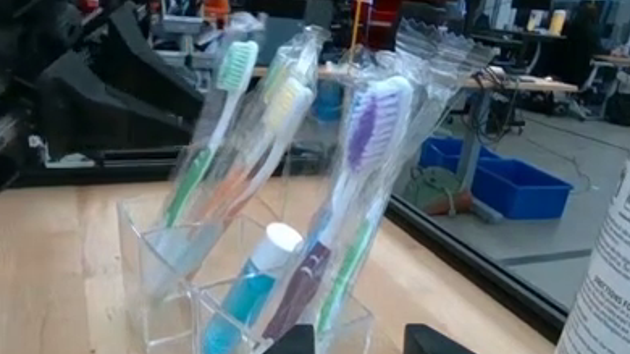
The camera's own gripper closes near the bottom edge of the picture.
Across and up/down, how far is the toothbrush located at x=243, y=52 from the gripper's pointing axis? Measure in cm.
Move the gripper 4.2 centimeters to the left and 5.8 centimeters up.

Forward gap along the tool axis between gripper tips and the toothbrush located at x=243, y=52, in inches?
7.0 inches more.

